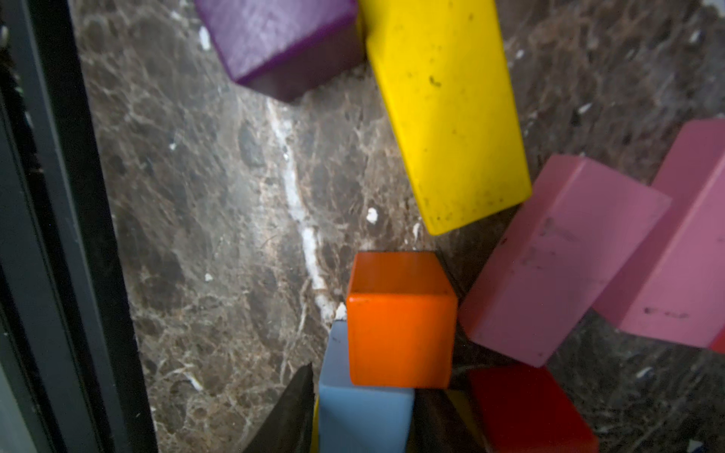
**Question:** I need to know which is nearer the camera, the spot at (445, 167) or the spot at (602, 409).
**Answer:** The spot at (445, 167).

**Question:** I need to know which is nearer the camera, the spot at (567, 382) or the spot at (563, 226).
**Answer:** The spot at (563, 226).

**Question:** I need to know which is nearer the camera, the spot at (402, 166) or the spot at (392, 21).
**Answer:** The spot at (392, 21).

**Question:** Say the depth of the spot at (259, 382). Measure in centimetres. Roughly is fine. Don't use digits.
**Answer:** Twelve centimetres.

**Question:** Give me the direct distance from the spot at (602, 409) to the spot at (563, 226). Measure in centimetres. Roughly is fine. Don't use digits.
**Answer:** Ten centimetres.

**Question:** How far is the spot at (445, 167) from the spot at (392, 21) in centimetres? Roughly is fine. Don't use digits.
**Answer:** Four centimetres.

